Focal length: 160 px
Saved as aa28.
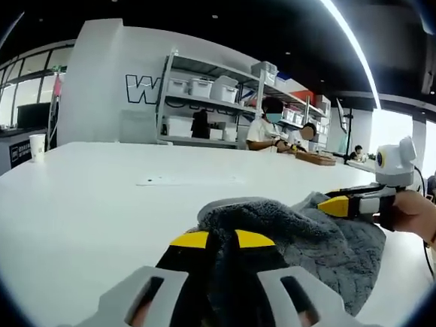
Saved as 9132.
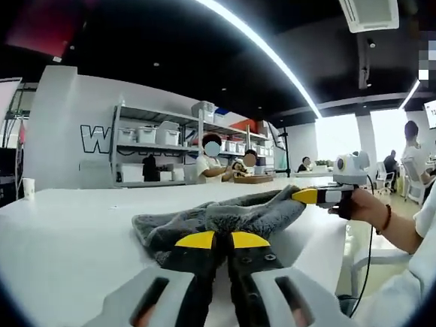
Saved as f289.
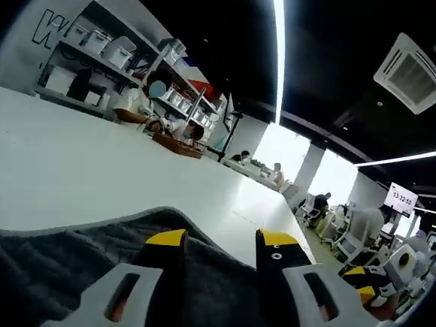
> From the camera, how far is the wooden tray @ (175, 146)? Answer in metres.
Approx. 0.95 m.
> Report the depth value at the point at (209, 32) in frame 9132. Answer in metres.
Approx. 1.76 m.
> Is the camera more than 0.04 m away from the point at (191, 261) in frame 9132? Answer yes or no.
Yes.
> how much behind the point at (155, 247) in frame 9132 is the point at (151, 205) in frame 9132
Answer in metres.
Approx. 0.34 m.
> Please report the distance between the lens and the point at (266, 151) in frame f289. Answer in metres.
Approx. 5.55 m.
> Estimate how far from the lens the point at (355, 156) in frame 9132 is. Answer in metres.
Approx. 0.24 m.
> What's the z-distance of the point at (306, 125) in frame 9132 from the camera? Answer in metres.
Approx. 5.16 m.
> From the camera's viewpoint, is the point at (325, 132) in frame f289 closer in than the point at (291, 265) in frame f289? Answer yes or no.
No.
